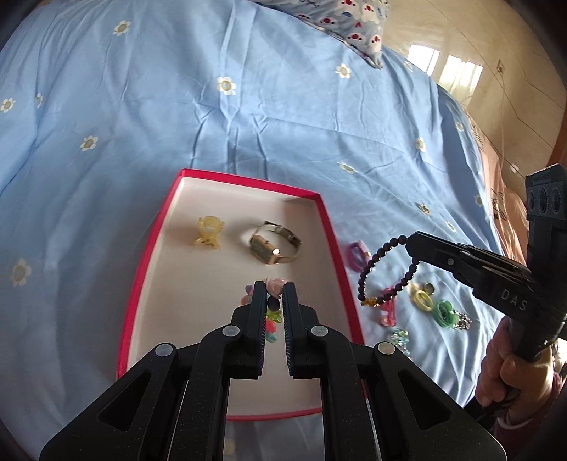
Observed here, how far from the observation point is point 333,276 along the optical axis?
25.4cm

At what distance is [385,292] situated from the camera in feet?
0.845

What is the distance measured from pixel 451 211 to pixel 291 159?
22.21 inches

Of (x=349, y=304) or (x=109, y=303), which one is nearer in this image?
(x=109, y=303)

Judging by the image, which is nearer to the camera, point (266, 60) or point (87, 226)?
point (87, 226)

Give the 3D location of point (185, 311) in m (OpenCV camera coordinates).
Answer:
(-0.083, 0.073, 0.185)

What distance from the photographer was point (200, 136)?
0.395 meters

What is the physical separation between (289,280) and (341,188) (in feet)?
0.721

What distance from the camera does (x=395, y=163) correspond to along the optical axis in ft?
1.708

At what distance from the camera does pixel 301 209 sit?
0.333 metres

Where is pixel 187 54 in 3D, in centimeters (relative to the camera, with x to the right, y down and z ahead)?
(-18.2, -38.1, 32.1)

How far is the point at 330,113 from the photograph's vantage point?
484 mm

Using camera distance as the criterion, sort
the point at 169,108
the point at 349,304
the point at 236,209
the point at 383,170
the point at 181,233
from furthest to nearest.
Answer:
the point at 383,170, the point at 169,108, the point at 236,209, the point at 181,233, the point at 349,304

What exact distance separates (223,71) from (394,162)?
0.493m

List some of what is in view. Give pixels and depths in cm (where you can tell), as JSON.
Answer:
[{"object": "sparkly chain", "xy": [462, 321]}, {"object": "gold-faced wristwatch", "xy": [273, 245]}, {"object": "red-walled tray", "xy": [308, 236], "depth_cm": 29.8}, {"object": "yellow clip", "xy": [209, 231], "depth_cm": 22.2}, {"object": "dark purple bead bracelet", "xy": [382, 273]}, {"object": "pink clip", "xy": [388, 312], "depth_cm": 22.9}]

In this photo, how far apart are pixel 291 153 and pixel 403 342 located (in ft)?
1.311

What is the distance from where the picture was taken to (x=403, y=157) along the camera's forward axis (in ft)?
1.747

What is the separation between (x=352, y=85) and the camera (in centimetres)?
47.1
